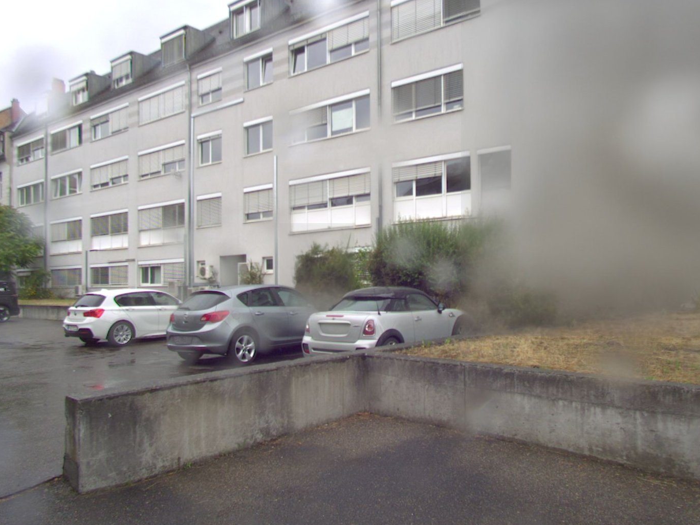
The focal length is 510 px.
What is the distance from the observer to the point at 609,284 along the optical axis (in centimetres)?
1515

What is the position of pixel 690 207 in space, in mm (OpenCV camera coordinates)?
(9291, -1451, 14100)

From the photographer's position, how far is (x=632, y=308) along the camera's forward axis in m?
11.8

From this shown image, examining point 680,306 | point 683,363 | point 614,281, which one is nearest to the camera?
point 683,363

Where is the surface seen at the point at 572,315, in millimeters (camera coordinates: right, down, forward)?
(4183, 974, 9666)

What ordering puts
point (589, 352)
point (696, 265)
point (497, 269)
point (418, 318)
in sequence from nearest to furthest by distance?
point (589, 352), point (418, 318), point (696, 265), point (497, 269)

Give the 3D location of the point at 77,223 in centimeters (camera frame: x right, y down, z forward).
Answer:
(-1785, -247, 3320)

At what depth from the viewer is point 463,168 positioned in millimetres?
21849

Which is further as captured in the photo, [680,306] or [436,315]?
[680,306]

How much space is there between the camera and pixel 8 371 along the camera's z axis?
9.34m

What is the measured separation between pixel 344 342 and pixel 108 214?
89.7 feet

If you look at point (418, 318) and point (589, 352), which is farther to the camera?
point (418, 318)

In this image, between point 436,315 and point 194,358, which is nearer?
point 436,315

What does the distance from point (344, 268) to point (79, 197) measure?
2278 cm

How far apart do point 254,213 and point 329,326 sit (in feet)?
53.8

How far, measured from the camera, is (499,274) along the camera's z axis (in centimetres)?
1653

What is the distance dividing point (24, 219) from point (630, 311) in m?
35.8

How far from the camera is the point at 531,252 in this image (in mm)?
16492

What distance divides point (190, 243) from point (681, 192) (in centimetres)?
2115

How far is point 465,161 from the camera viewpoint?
2084cm

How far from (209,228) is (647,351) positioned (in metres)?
22.4

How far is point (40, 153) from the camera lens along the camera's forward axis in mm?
36539

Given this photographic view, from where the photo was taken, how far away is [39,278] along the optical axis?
32.6 metres
